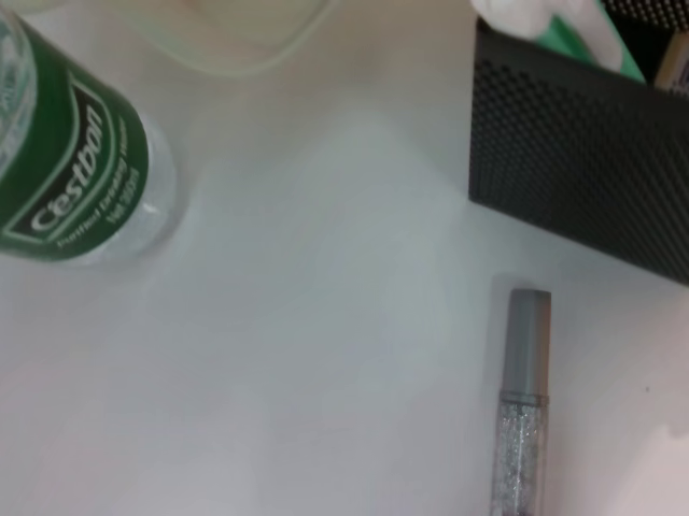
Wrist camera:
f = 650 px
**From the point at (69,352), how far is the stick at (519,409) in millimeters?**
148 millimeters.

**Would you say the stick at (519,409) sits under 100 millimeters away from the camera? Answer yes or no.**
No.

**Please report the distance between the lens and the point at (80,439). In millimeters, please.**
217 millimeters.

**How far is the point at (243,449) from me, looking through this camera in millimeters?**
207 millimeters.

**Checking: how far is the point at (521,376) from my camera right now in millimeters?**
195 millimeters.

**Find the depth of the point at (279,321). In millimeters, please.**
211 millimeters.

